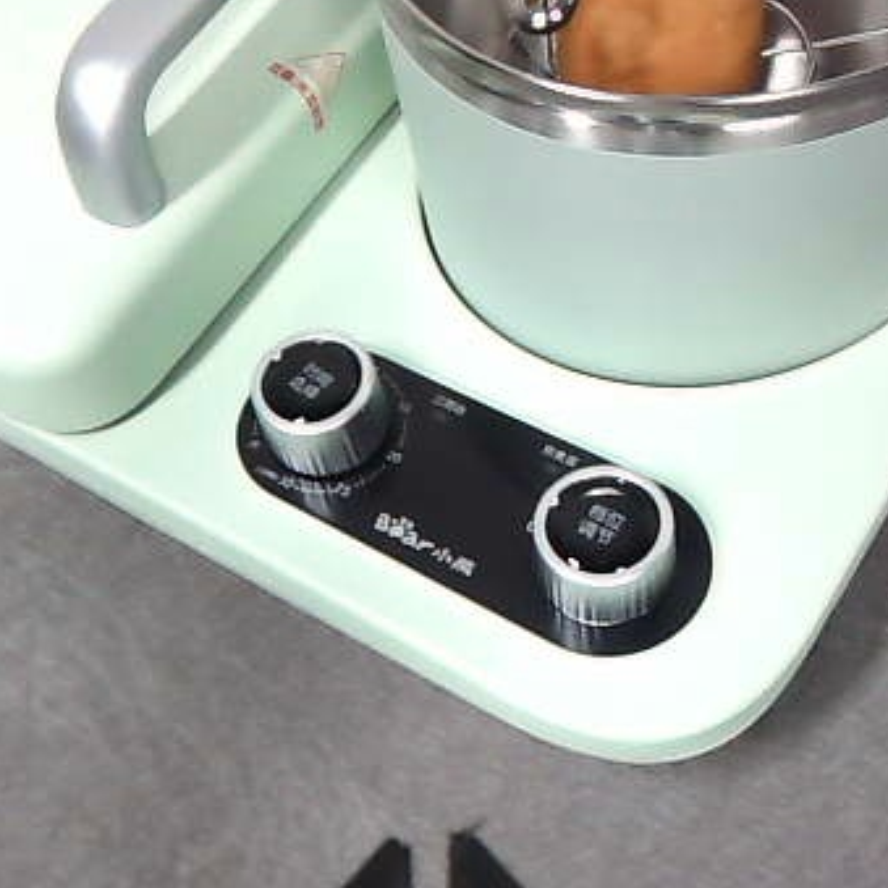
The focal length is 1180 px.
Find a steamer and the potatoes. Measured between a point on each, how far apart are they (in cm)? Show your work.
Steamer: pixel (695, 229), depth ≈ 25.9 cm
Potatoes: pixel (661, 24), depth ≈ 26.6 cm
Difference across the image ≈ 4.8 cm
Depth difference = 26.6 - 25.9 = 0.7 cm
Distance = sqrt(difference across the image^2 + depth difference^2) = sqrt(4.8^2 + 0.7^2) = 4.9 cm
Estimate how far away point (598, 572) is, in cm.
27.1
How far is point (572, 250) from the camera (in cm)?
27.7
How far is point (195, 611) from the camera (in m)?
0.366
